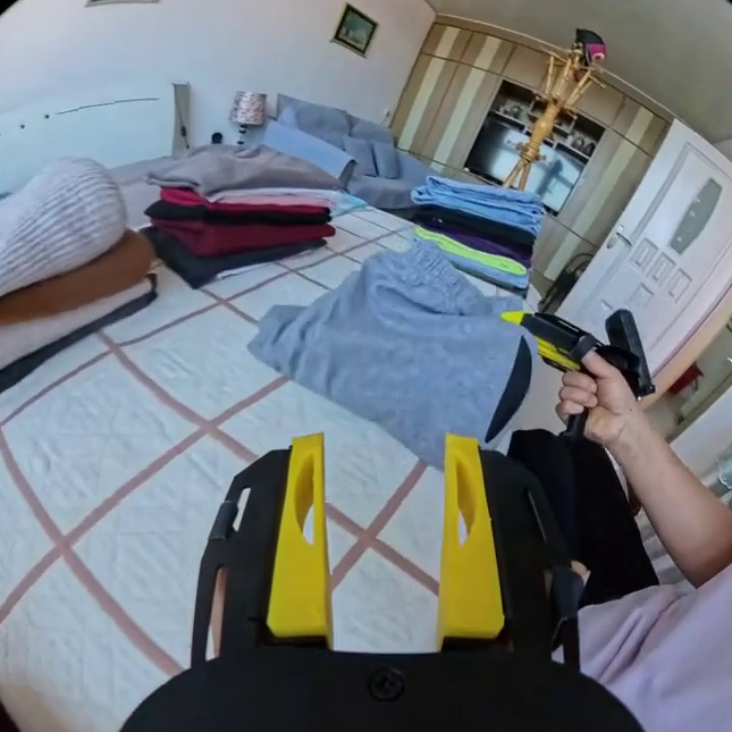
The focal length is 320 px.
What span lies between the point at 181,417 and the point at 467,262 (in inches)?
38.57

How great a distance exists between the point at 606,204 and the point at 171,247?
4.475 m

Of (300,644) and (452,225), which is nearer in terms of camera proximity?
(300,644)

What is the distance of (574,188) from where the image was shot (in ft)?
10.490

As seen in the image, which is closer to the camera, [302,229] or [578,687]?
[578,687]

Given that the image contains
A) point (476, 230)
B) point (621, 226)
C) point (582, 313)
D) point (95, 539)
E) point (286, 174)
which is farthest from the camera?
point (582, 313)

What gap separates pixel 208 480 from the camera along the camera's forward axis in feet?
0.940

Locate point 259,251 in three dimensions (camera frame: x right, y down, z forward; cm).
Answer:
(-22.1, -24.9, 64.4)

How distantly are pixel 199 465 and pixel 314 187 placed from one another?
0.595 meters

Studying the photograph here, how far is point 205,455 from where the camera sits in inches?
12.14

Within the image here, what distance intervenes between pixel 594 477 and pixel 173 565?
0.686 meters

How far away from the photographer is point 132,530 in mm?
224

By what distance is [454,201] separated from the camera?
96.0 cm

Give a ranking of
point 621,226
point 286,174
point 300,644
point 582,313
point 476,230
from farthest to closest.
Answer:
point 582,313, point 621,226, point 476,230, point 286,174, point 300,644

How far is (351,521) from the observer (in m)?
0.293

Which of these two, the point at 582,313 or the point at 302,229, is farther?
the point at 582,313

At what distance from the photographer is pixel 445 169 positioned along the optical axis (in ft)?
12.624

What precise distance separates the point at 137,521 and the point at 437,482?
332 mm

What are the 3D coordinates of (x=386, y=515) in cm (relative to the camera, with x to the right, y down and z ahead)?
(2.2, 15.7, 30.9)

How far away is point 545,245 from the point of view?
11.999 ft

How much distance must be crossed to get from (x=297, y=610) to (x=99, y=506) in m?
0.317

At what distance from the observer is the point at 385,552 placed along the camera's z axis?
278 mm

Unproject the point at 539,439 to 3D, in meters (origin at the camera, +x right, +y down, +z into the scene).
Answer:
(0.345, 0.132, 0.562)
